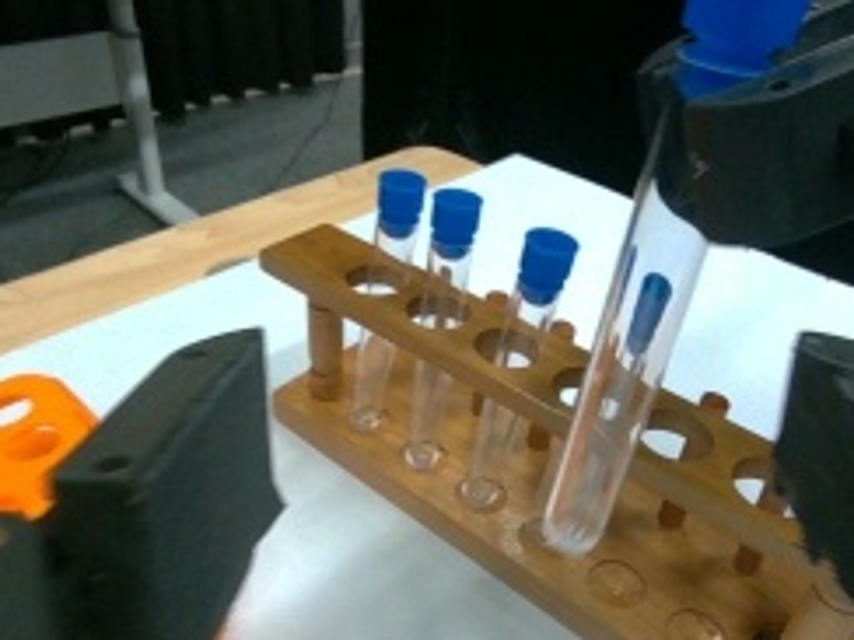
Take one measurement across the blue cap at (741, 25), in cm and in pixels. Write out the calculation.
True size ~ 1.5 cm
Edge pixels: (684, 11), (793, 38)
Size in the image = sqrt((793 - 684)**2 + (38 - 11)**2) = 112 px
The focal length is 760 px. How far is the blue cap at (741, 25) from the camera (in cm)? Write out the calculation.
Distance from the camera = focal length * true size / size in the image = 760 * 1.5 / 112 = 10.2 cm
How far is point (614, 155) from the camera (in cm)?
122.4
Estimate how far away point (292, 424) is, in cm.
33.1
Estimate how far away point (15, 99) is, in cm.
151.8
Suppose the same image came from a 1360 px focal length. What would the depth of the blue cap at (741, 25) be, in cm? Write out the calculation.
Distance from the camera = focal length * true size / size in the image = 1360 * 1.5 / 112 = 18.2 cm
